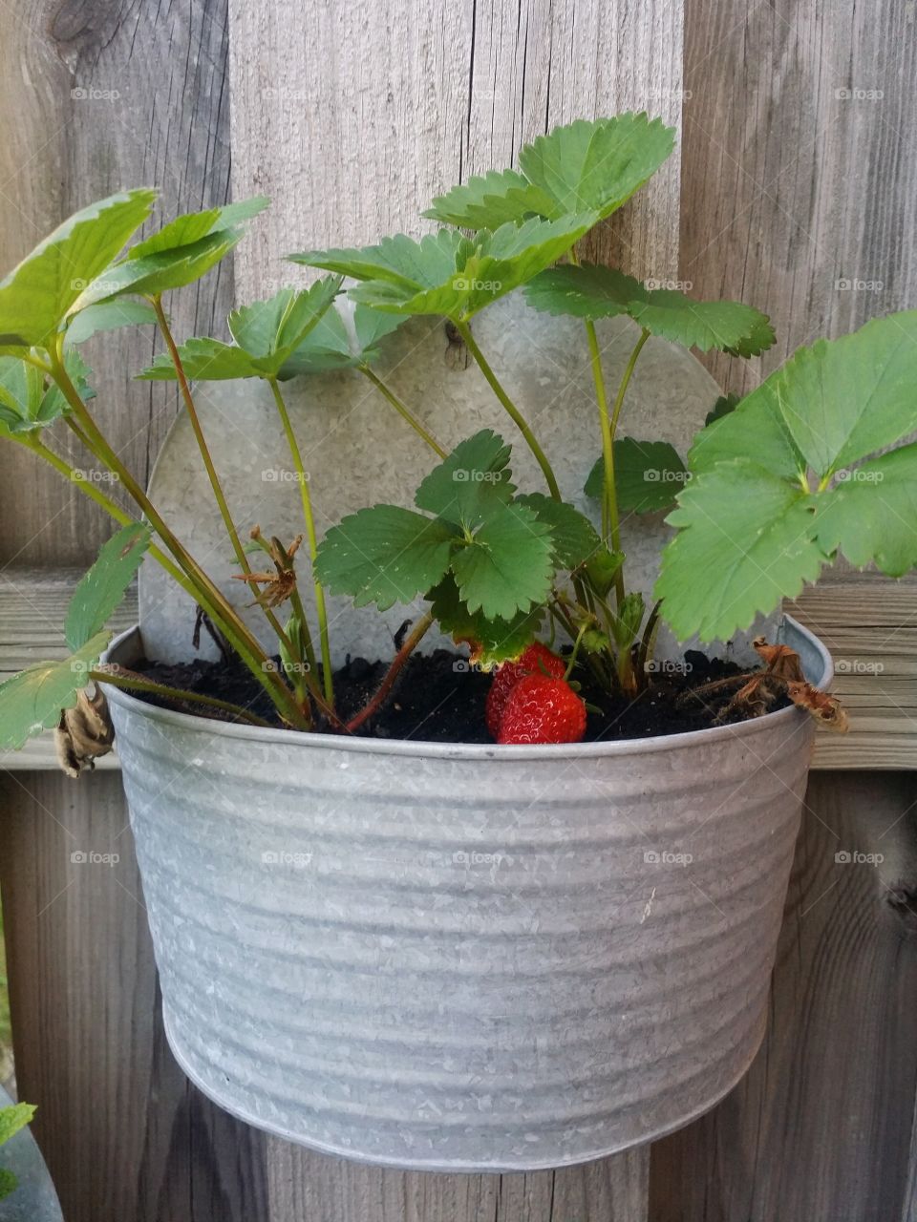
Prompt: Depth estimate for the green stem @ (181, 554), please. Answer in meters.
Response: Estimated at 0.441 meters.

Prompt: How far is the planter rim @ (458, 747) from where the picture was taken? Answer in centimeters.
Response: The camera is 38.7 centimeters from the planter rim @ (458, 747).

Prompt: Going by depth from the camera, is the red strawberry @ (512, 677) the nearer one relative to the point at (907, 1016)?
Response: Yes.

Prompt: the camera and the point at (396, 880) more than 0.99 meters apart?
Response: No.

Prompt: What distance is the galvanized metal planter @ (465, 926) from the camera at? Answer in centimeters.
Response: Roughly 40.3 centimeters.

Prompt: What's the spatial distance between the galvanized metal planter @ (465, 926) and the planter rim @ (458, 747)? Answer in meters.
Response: About 0.054 meters, straight-line.

